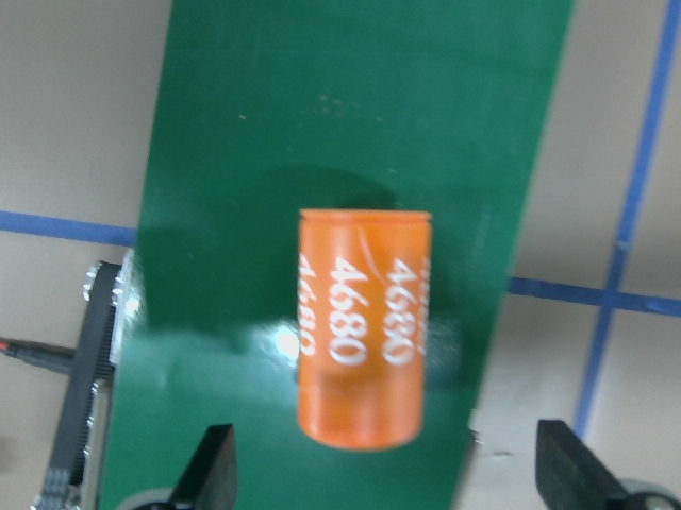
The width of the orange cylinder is 4.4 centimeters.
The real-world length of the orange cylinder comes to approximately 7.8 centimeters.
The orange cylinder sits 15.7 centimeters from the camera.
